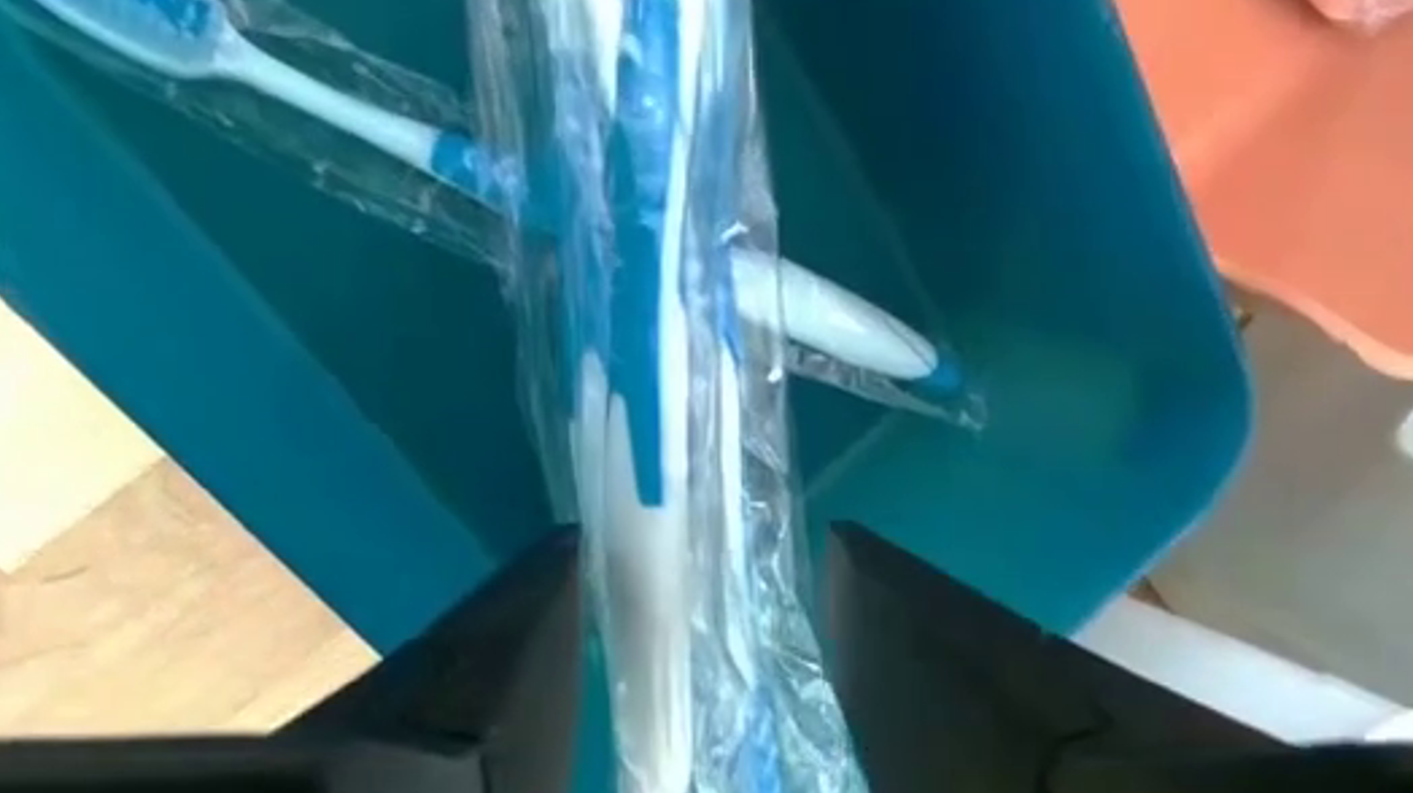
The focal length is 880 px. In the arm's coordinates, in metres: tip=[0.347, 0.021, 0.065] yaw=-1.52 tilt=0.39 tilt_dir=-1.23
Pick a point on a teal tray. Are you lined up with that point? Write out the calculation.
Teal tray: at (152, 311)
Spot straight below the gripper: (697, 553)
Offset right in the picture ≈ -0.061 m
Offset up in the picture ≈ 0.030 m
Picture right, in the arm's axes = (cos(yaw), sin(yaw)) = (cos(-1.52), sin(-1.52)) = (0.051, -0.999)
Picture up, in the arm's axes = (-sin(yaw), cos(yaw)) = (0.999, 0.051)
Move = offset right * picture right + offset up * picture up = -0.061 * (0.051, -0.999) + 0.030 * (0.999, 0.051) = (0.027, 0.062) m
Target = tip + move = (0.347, 0.021) + (0.027, 0.062) = (0.374, 0.083) m
Distance to move = sqrt(0.027^2 + 0.062^2) = 0.068 m
Lined up (within 0.02 m)? 0.068 >= 0.02, so no
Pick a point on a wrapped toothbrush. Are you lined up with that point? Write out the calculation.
Wrapped toothbrush: at (664, 689)
Spot straight below the gripper: (697, 553)
Offset right in the picture ≈ -0.008 m
Offset up in the picture ≈ -0.013 m
Picture right, in the arm's axes = (cos(yaw), sin(yaw)) = (cos(-1.52), sin(-1.52)) = (0.051, -0.999)
Picture up, in the arm's axes = (-sin(yaw), cos(yaw)) = (0.999, 0.051)
Move = offset right * picture right + offset up * picture up = -0.008 * (0.051, -0.999) + (-0.013) * (0.999, 0.051) = (-0.013, 0.007) m
Target = tip + move = (0.347, 0.021) + (-0.013, 0.007) = (0.334, 0.028) m
Distance to move = sqrt((-0.013)^2 + 0.007^2) = 0.015 m
Lined up (within 0.02 m)? 0.015 < 0.02, so yes
